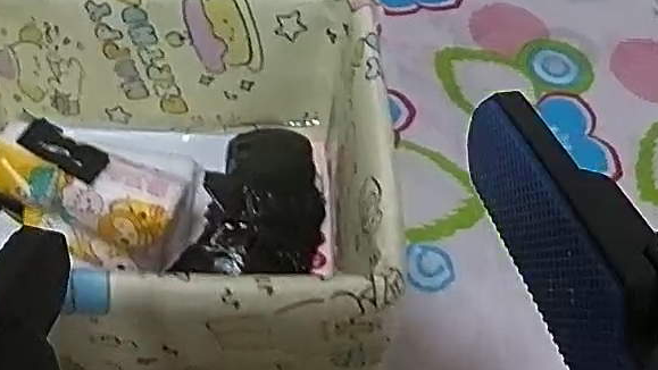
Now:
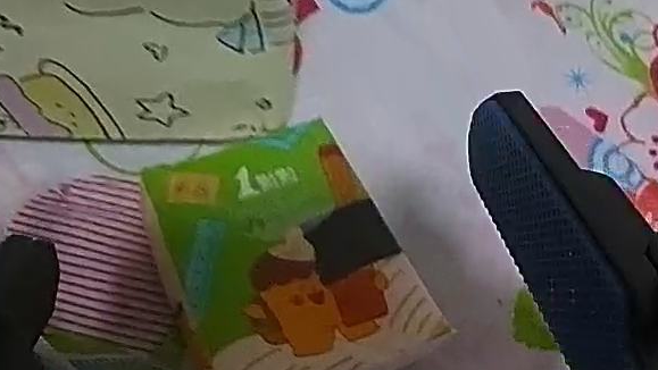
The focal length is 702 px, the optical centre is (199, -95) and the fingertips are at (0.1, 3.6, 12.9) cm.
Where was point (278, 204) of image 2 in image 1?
out of view
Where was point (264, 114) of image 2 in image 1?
out of view
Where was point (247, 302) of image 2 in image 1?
out of view
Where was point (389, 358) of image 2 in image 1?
out of view
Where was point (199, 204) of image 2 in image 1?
out of view
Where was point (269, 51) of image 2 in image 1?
[368, 365]
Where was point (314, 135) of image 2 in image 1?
out of view
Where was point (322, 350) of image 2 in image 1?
out of view
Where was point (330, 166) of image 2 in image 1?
out of view
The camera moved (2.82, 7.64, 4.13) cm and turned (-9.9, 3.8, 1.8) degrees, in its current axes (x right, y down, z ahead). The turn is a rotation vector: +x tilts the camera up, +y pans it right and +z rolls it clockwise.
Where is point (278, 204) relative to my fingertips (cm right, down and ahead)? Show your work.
In image 1: out of view, so can't triangulate
Estimated depth ≈ 15.7 cm
Right of the camera ≈ 1.9 cm
Down from the camera ≈ 7.2 cm
Offset = (right, down, depth) - fingertips = (1.9, 7.2, 15.7) - (0.1, 3.6, 12.9) = (1.8, 3.6, 2.8) cm
Between the fingers? no
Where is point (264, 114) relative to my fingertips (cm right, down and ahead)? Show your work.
In image 1: out of view, so can't triangulate
Estimated depth ≈ 18.6 cm
Right of the camera ≈ 1.8 cm
Down from the camera ≈ 5.7 cm
Offset = (right, down, depth) - fingertips = (1.8, 5.7, 18.6) - (0.1, 3.6, 12.9) = (1.7, 2.1, 5.7) cm
Between the fingers? no
